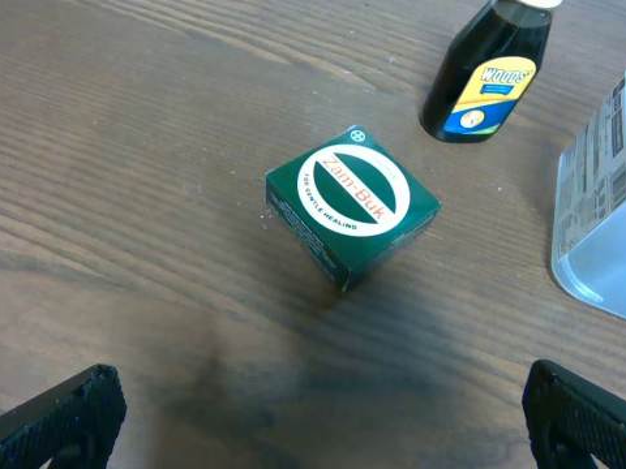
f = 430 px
Fingertips: closer than 0.5 meters to the bottle? Return a boolean. true
In which lateral direction, left or right, does the green Zam-Buk box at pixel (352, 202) sit relative to the gripper? right
Tell me the distance from the viewpoint to the green Zam-Buk box. Measure in m. Roughly is fine. Number only. 0.20
